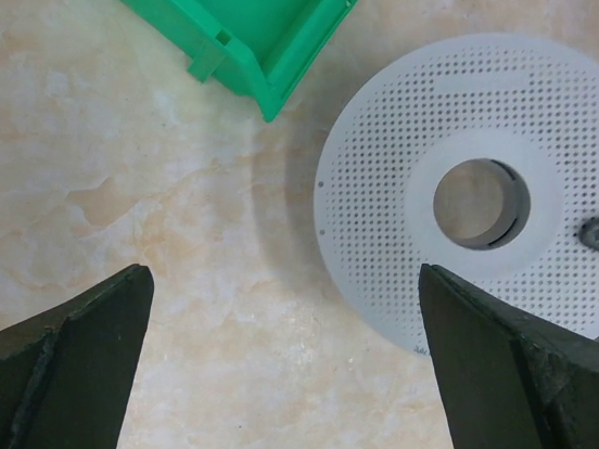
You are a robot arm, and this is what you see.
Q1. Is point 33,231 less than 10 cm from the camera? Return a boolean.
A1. False

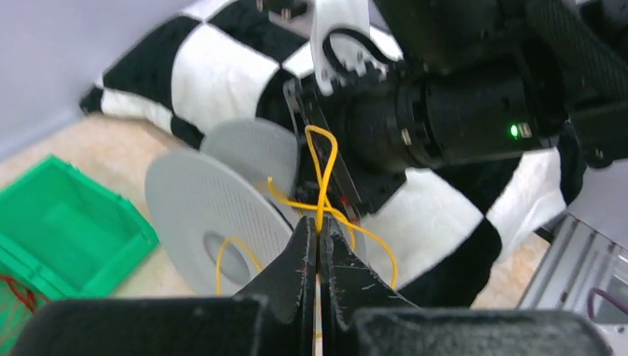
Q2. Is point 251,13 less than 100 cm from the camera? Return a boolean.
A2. True

